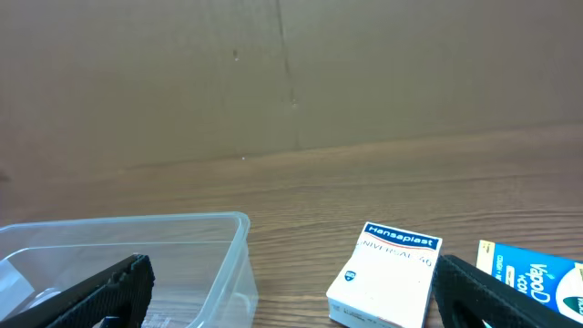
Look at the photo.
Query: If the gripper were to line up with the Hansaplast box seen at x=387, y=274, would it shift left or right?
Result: right
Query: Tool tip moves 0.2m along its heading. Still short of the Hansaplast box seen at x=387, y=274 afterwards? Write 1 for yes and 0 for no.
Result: 0
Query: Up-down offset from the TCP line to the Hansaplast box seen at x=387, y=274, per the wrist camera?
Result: 0.130m down
